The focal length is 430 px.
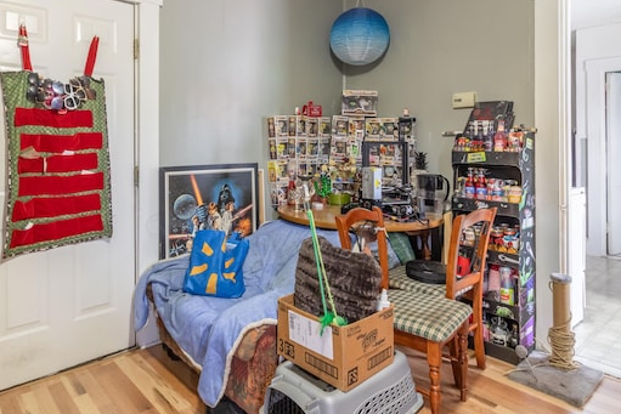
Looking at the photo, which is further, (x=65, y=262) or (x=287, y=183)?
(x=287, y=183)

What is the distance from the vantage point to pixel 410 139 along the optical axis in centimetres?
312

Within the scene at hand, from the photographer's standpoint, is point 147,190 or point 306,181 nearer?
point 147,190

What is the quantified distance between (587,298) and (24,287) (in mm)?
3949

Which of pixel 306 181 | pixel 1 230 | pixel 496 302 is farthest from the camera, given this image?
pixel 306 181

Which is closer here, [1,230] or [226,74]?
[1,230]

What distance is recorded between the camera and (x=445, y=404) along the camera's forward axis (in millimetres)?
2059

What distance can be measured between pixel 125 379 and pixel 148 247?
0.75 m

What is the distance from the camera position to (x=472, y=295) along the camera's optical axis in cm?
243

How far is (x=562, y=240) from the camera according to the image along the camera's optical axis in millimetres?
2512

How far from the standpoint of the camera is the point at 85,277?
7.86 ft

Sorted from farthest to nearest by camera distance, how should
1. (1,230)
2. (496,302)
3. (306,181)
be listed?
(306,181), (496,302), (1,230)

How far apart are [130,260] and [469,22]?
2.59m

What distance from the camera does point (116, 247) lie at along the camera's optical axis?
2.50m

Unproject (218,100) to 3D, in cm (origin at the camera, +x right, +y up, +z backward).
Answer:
(-61, 70, -283)

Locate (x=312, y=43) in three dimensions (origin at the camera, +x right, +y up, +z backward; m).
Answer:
(0.02, 1.28, -3.38)

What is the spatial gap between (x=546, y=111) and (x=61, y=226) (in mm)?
2729

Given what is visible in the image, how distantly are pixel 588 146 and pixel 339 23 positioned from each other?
11.0 feet

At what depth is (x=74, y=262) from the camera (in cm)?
235

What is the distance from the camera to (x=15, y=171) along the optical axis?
2.07 meters

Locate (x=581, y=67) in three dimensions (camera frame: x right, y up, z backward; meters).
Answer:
(2.94, 1.52, -4.76)

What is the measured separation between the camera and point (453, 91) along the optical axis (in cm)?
291

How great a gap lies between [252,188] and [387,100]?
1.26 meters
